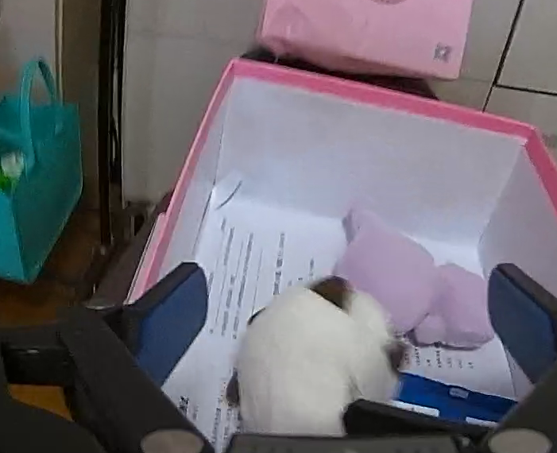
Please report the distance between the lens and the spot at column 512, row 133. I need it in cm. Roughly is fine. Spell it out.
Thirty-six centimetres.

So which is further, the spot at column 56, row 202 or the spot at column 440, row 232?
The spot at column 56, row 202.

The spot at column 63, row 214 and the spot at column 458, row 188: which is further from the camera?
The spot at column 63, row 214.

Depth reading at the spot at column 423, row 126? I need it in cm. Roughly is fine. Spell it out.
Thirty-six centimetres.

Straight-line distance, the spot at column 63, row 214 to the spot at column 423, row 126? I need it in cm. Roughly is fine. Spell it out.
Eighty-five centimetres.

